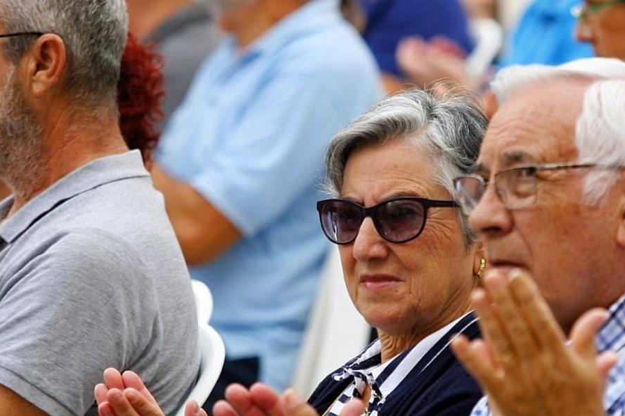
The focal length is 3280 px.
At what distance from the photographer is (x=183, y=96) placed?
38.2 feet

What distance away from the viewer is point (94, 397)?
229 inches

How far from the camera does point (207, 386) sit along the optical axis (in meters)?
6.18

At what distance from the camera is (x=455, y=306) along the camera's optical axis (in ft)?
18.7

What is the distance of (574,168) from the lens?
4.73 m

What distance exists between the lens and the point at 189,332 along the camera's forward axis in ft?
20.6

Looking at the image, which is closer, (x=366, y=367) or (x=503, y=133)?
(x=503, y=133)

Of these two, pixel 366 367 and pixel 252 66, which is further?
pixel 252 66

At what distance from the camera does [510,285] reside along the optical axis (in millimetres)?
3923

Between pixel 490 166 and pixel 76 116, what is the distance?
1.78 metres

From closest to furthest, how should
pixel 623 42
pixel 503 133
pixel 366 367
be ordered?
pixel 503 133
pixel 366 367
pixel 623 42

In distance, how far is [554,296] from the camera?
4744mm

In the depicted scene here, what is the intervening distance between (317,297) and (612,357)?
5387 millimetres

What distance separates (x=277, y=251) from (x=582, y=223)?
4975 mm

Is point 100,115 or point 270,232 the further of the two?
point 270,232

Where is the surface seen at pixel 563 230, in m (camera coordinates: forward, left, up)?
(4.73, -0.36, -0.03)

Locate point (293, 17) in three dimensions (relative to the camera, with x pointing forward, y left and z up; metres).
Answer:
(10.54, 0.06, 0.61)

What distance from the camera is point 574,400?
3.89m

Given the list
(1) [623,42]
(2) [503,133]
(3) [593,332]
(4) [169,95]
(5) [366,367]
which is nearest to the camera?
(3) [593,332]

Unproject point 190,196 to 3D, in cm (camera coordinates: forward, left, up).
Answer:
(941, 35, 3)

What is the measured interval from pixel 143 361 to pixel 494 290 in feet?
7.22

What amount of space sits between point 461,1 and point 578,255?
1091 centimetres

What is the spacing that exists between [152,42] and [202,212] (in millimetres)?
2345
